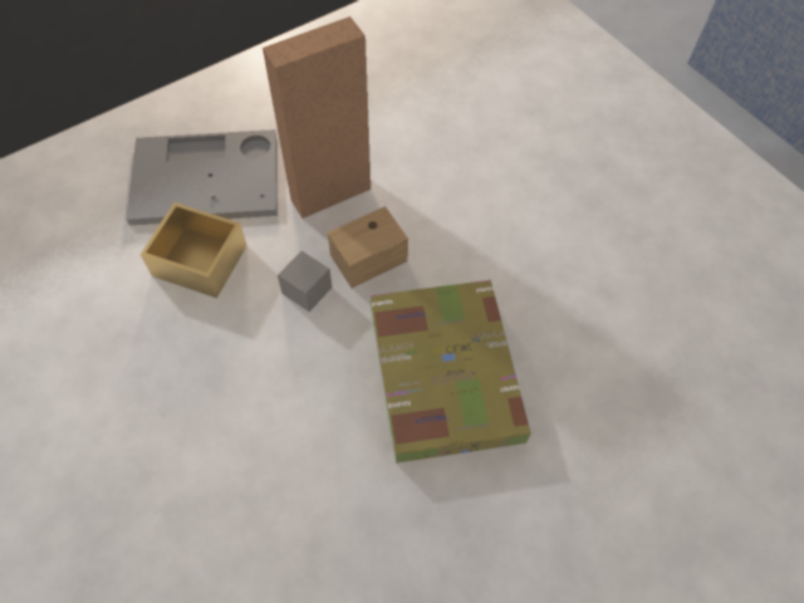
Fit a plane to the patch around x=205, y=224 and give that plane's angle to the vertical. 0°
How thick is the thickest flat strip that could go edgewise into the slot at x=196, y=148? 0.04 m
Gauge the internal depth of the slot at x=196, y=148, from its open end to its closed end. 0.01 m
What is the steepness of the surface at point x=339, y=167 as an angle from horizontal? 90°
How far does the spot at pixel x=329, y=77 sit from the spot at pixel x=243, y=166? 0.25 m
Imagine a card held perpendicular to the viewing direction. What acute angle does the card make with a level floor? 30°
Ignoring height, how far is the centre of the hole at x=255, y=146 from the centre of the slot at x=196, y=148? 0.08 m
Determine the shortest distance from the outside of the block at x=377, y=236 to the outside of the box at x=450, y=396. 0.04 m
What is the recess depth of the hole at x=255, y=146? 0.01 m
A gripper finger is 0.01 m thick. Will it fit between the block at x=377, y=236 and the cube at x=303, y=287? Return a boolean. true
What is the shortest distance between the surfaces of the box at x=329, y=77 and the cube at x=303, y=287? 0.08 m
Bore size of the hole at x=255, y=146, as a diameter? 0.04 m
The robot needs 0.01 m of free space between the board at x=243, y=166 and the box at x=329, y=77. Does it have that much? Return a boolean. true
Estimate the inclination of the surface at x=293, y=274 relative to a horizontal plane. 1°
